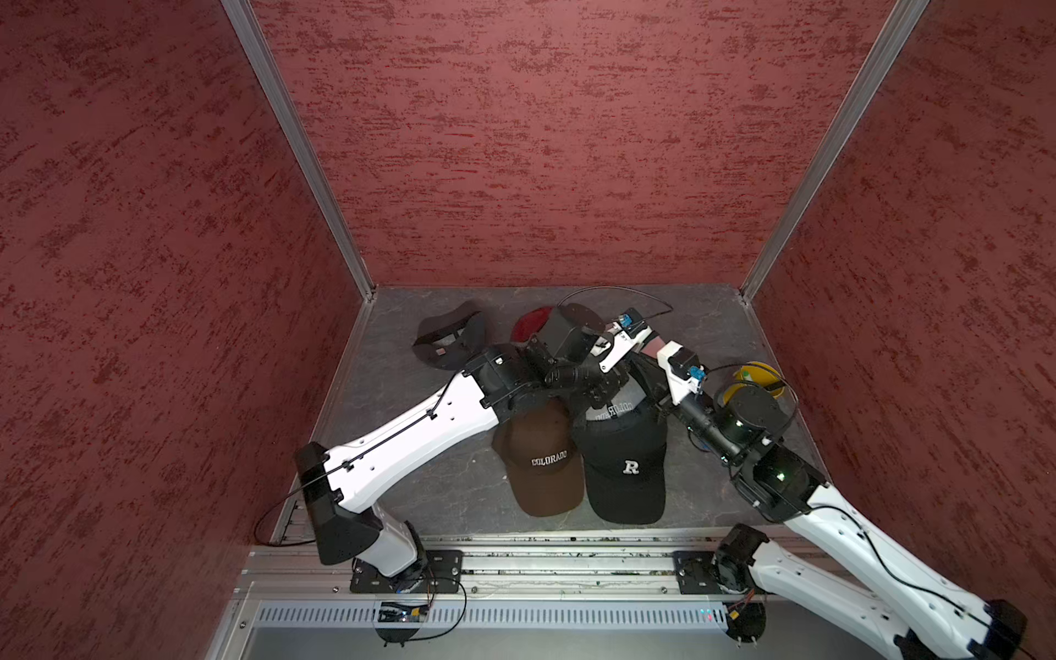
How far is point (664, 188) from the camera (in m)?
0.997
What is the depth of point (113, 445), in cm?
52.4
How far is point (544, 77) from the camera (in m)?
0.801
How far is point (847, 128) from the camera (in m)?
0.866
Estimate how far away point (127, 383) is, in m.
0.543
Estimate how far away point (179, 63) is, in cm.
61.6
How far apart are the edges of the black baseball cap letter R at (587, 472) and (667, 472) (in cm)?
18.0
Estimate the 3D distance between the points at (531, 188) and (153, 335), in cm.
76.9
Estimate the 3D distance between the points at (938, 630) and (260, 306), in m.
1.101
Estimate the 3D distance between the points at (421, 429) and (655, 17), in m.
0.810
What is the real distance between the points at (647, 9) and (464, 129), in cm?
41.9
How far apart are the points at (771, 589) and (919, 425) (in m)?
0.404
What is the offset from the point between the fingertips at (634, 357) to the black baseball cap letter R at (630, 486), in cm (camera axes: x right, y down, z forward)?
3.6, 29.0, 19.1
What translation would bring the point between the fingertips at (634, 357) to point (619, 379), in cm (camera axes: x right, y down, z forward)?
-4.5, 2.4, -9.7
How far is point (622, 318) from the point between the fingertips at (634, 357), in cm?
14.9
